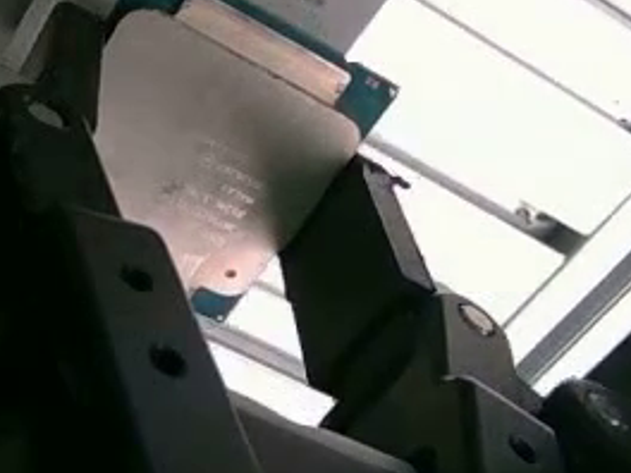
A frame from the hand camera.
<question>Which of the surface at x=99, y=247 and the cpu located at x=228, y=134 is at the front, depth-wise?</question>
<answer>Should be the surface at x=99, y=247.</answer>
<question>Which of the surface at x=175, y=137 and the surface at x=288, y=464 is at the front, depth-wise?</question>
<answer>Should be the surface at x=288, y=464.</answer>
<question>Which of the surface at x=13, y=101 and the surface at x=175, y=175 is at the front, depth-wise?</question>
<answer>Should be the surface at x=13, y=101.</answer>
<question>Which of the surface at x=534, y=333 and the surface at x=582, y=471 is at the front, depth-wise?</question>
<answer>Should be the surface at x=582, y=471.</answer>
